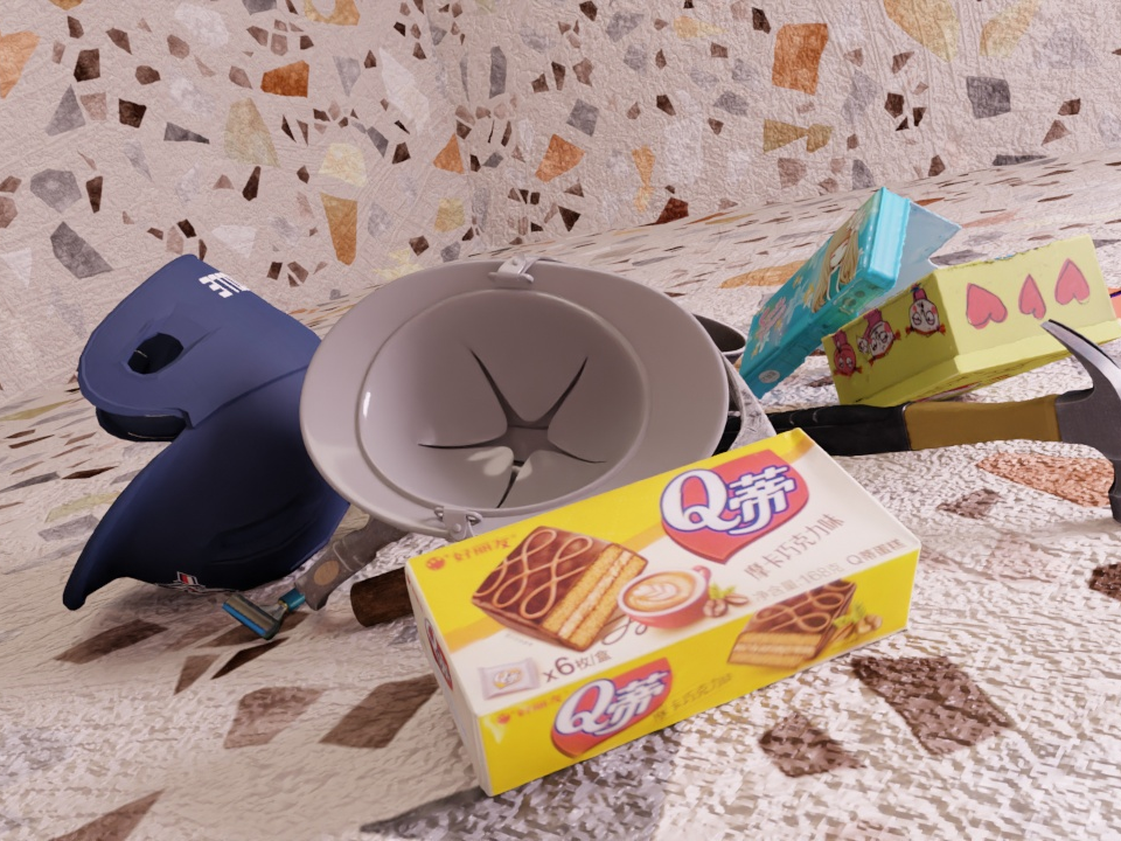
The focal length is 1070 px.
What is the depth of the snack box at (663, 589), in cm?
53.5
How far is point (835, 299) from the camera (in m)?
0.90
